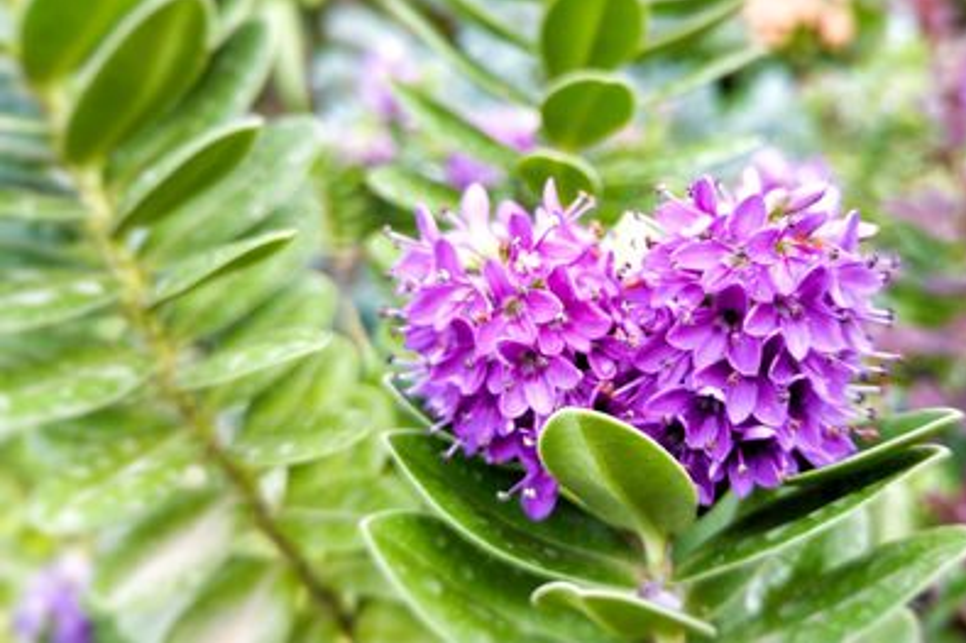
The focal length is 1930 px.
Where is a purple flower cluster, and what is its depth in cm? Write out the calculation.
Location: (649, 328)
Endpoints: (404, 328), (888, 319)
Apparent size = √((888 - 404)² + (328 - 319)²) = 484 px
True size ≈ 7.0 cm
Distance = focal length × true size / apparent size = 1930 × 7.0 / 484 = 27.9 cm
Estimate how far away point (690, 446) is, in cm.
27.7
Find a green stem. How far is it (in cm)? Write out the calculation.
Location: (187, 402)
Endpoints: (74, 172), (348, 636)
Apparent size = √((348 - 74)² + (636 - 172)²) = 539 px
True size ≈ 10.2 cm
Distance = focal length × true size / apparent size = 1930 × 10.2 / 539 = 36.5 cm
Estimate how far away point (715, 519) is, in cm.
30.8
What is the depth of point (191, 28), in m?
0.342
